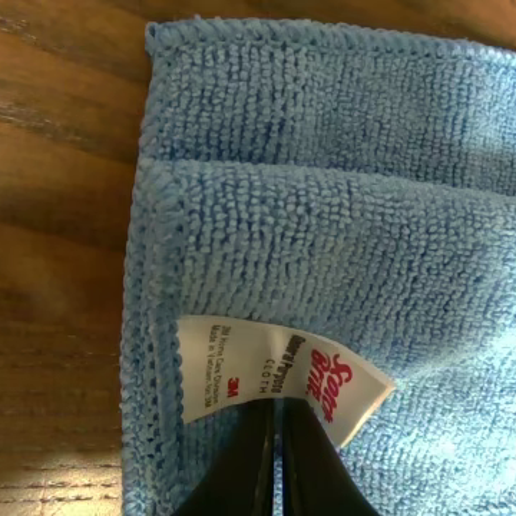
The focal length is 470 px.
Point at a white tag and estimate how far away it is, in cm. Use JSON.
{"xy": [250, 360], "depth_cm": 8.3}
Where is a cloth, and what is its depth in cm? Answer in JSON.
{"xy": [440, 201], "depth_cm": 8.7}
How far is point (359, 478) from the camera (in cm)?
10.0
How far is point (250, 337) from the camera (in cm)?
8.2
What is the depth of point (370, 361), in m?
0.090
